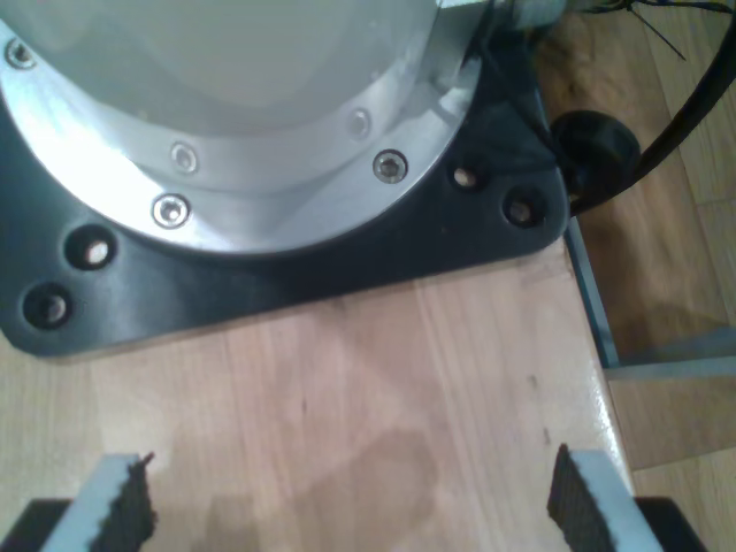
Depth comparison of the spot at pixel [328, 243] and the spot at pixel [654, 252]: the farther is the spot at pixel [654, 252].
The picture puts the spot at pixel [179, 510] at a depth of 17.7 cm.
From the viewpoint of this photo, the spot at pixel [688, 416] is 88.9 cm away.
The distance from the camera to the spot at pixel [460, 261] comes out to 18.6 cm.
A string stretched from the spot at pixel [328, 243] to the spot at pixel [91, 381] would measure 7.1 cm.
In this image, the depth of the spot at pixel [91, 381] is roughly 17.9 cm.
